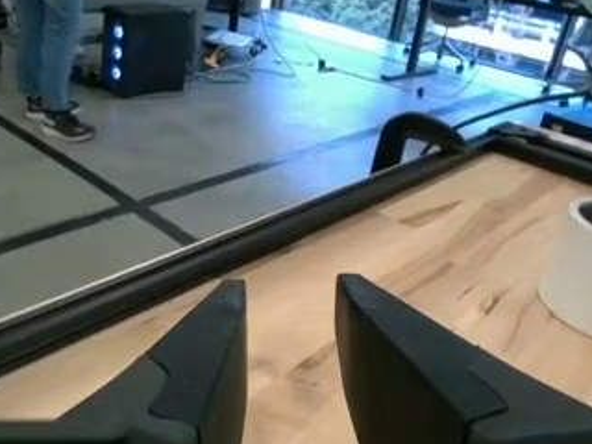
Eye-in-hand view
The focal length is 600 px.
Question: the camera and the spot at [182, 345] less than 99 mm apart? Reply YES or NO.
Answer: YES

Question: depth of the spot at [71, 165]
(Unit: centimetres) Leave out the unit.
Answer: 260.8

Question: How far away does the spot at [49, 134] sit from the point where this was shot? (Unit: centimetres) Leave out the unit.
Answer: 290.0

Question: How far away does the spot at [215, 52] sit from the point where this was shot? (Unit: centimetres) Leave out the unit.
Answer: 445.1

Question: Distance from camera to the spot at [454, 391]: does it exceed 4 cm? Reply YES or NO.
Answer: YES

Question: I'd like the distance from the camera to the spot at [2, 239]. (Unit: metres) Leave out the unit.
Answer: 1.989

